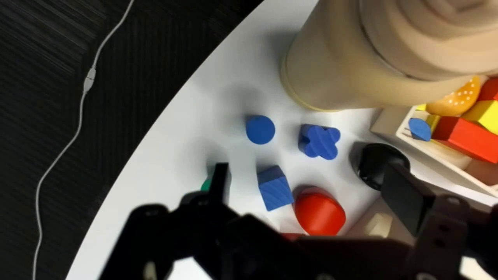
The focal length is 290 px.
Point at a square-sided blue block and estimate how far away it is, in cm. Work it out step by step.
Position in the image: (276, 188)
Edge pixels: (260, 192), (287, 182)
Apparent size = √((287 − 260)² + (192 − 182)²) = 29 px
True size ≈ 2.9 cm
Depth = focal length × true size ÷ apparent size = 290 × 2.9 ÷ 29 = 29.0 cm
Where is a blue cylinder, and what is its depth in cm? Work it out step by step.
Position in the image: (260, 129)
Edge pixels: (245, 129), (275, 129)
Apparent size = 275 − 245 = 30 px
True size ≈ 2.9 cm
Depth = focal length × true size ÷ apparent size = 290 × 2.9 ÷ 30 = 28.0 cm
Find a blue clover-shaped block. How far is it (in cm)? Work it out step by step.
Position in the image: (320, 142)
Edge pixels: (316, 157), (321, 125)
Apparent size = √((321 − 316)² + (157 − 125)²) = 32 px
True size ≈ 3.4 cm
Depth = focal length × true size ÷ apparent size = 290 × 3.4 ÷ 32 = 30.8 cm
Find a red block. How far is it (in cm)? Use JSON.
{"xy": [319, 214], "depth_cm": 30.8}
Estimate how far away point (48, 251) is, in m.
1.14
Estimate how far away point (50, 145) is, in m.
1.09
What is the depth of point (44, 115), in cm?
107.3
